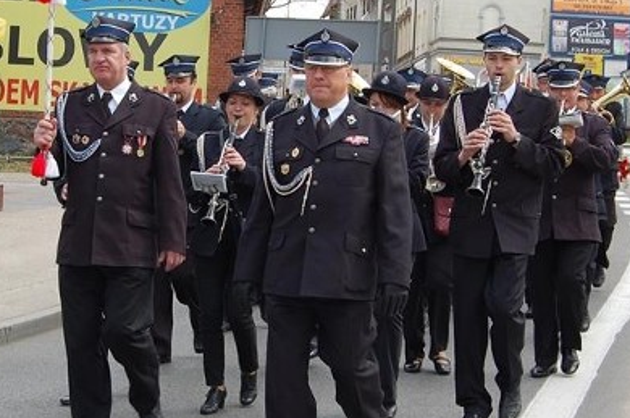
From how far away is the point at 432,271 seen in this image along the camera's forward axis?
409 inches

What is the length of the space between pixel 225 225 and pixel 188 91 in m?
1.46

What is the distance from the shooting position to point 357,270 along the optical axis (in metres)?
6.93

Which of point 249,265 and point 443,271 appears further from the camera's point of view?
point 443,271

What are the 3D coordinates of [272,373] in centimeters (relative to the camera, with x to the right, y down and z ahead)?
(-19, 74, 693)

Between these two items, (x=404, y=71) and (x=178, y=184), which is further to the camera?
(x=404, y=71)

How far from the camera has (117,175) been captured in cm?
758

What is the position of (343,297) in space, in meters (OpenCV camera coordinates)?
(0.12, 0.39, 6.86)

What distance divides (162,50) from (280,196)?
30.0 m

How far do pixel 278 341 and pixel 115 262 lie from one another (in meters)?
0.99

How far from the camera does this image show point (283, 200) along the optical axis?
23.3ft

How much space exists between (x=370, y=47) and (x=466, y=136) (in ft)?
77.0

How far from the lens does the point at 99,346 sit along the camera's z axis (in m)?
7.58

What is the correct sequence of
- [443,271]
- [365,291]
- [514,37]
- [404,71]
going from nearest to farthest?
[365,291], [514,37], [443,271], [404,71]

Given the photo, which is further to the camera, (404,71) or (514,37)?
(404,71)

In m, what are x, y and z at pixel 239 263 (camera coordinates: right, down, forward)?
(-0.35, 0.26, 7.23)

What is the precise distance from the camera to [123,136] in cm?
762

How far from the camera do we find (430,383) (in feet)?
34.1

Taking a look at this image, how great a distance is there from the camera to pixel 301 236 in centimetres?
697

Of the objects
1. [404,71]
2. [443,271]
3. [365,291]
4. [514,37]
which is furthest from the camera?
[404,71]

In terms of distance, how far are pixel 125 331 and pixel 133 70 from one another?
1.85 m

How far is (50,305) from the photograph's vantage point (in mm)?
12903

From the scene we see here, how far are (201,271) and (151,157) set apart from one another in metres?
1.75
